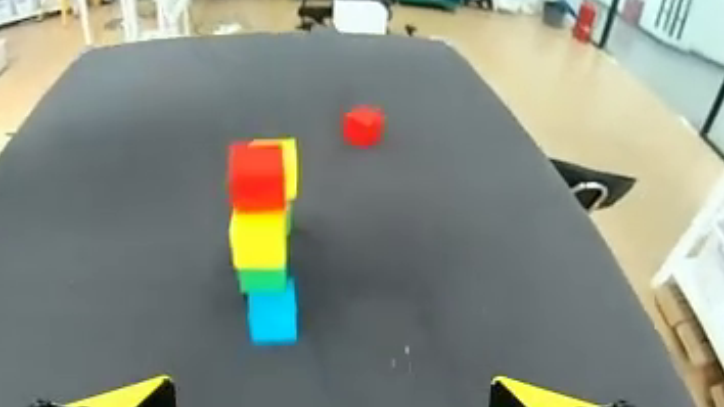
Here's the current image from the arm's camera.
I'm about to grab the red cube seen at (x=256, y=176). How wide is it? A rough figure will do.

around 30 mm

